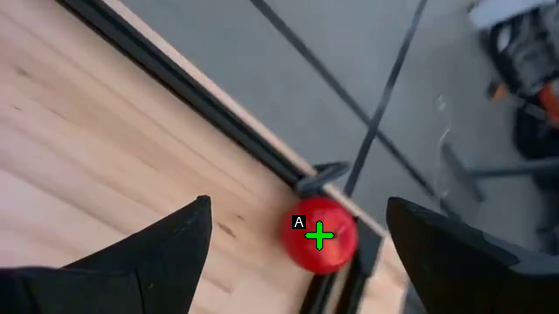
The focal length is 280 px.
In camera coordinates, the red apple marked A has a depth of 29 cm.
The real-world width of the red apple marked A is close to 8 cm.
